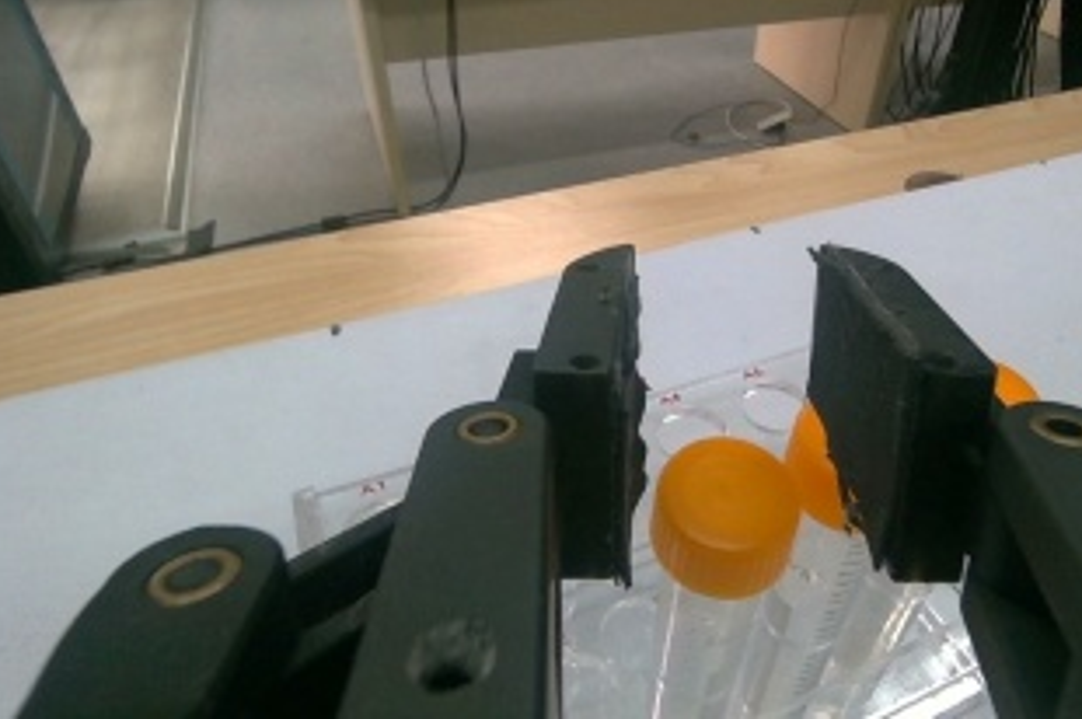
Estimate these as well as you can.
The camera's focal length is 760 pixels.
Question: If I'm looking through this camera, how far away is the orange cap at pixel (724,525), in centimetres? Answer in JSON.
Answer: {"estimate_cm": 9.0}

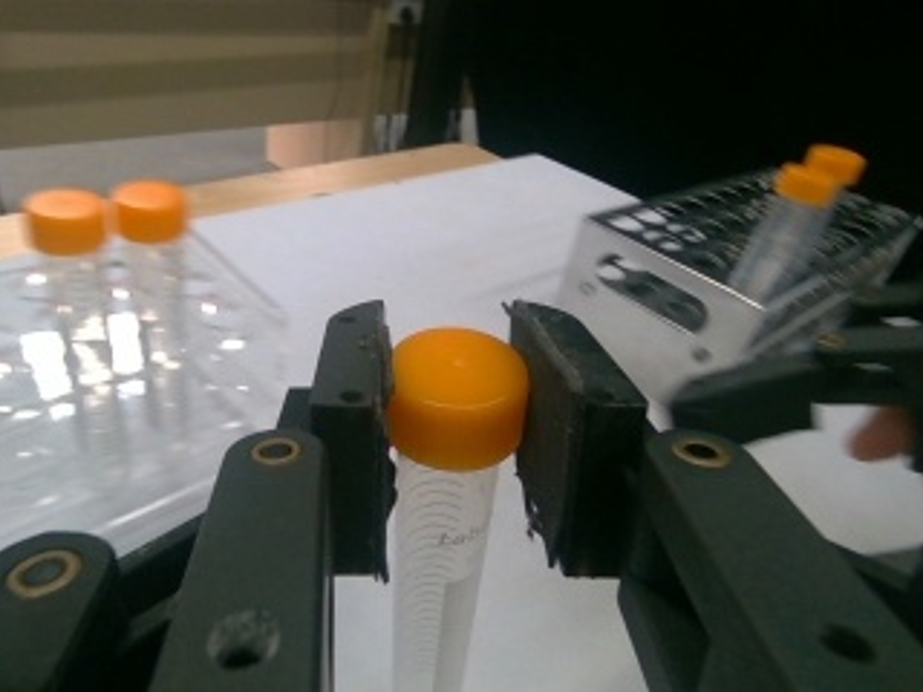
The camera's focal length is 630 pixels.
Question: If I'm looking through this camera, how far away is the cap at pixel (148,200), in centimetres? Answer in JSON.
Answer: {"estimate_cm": 17.9}

